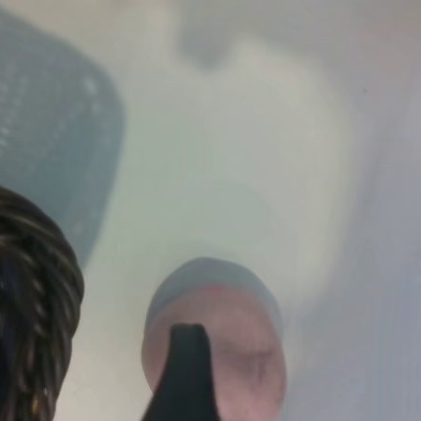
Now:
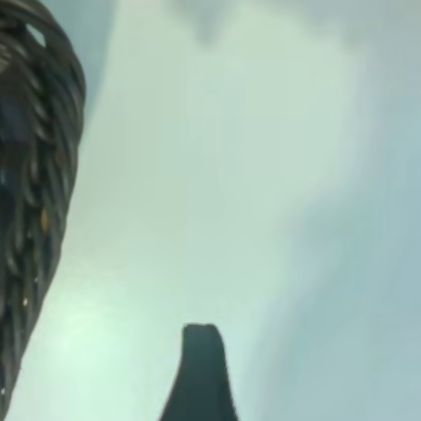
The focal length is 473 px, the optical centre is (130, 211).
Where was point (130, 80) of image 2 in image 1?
[127, 228]
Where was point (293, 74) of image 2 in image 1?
[279, 235]
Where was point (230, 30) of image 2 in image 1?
[222, 191]
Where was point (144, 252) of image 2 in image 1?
[129, 392]
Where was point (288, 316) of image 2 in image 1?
out of view
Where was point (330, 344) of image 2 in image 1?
out of view
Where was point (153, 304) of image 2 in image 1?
out of view
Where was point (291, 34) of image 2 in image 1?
[278, 199]
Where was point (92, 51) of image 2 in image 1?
[94, 200]
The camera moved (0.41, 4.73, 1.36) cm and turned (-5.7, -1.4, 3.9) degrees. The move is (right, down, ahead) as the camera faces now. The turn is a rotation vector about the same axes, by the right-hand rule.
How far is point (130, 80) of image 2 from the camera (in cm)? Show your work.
Same point in image 1: (127, 228)
Lens distortion: small
With the camera's turn undone = (127, 228) rotated by (5.7, 1.4, -3.9) degrees = (138, 181)
Parallax in y = 181 - 80 = 101 px
Pixels from centre = 181 - 211 = -30 px
Depth = (focal length · move down - pixels from centre · move ahead) / parallax = (473 · 4.73 - (-30) · 1.36) / 101 = (2237.29 - (-40.8)) / 101 = 2278.09 / 101 = 22.6 cm
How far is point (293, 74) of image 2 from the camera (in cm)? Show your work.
Same point in image 1: (279, 235)
Lens distortion: small
With the camera's turn undone = (279, 235) rotated by (5.7, 1.4, -3.9) degrees = (292, 177)
Parallax in y = 177 - 74 = 103 px
Pixels from centre = 177 - 211 = -34 px
Depth = (focal length · move down - pixels from centre · move ahead) / parallax = (473 · 4.73 - (-34) · 1.36) / 103 = (2237.29 - (-46.24)) / 103 = 2283.53 / 103 = 22.2 cm
